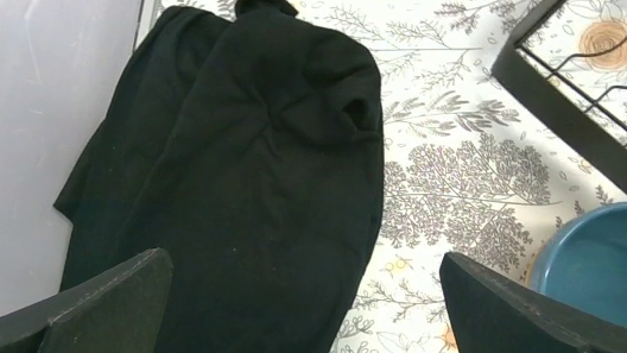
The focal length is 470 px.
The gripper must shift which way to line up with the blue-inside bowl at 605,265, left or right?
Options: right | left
right
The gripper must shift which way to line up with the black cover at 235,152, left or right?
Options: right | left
left
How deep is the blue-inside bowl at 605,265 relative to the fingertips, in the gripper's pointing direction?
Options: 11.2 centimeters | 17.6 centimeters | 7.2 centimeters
7.2 centimeters
